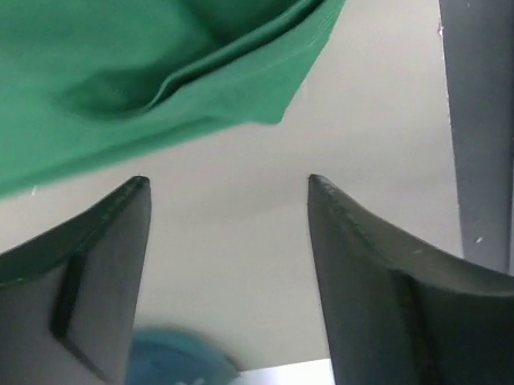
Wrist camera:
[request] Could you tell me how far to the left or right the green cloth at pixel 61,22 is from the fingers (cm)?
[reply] 6.6 to the left
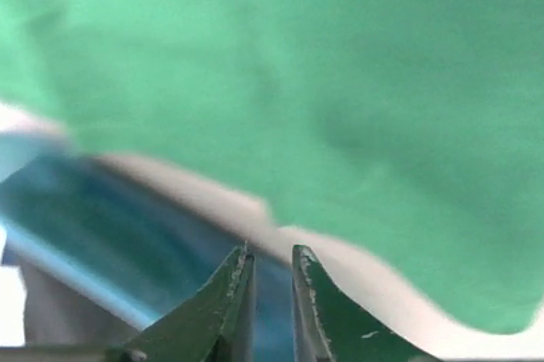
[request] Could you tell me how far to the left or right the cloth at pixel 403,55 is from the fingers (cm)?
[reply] 3.7 to the right
